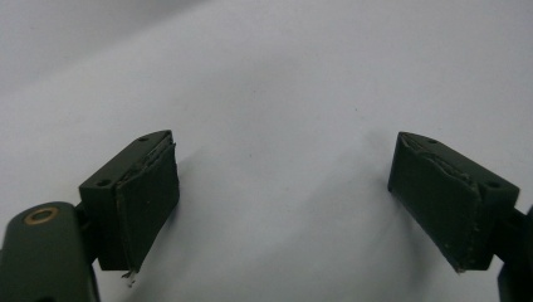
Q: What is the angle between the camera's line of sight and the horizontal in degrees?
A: Approximately 65 degrees.
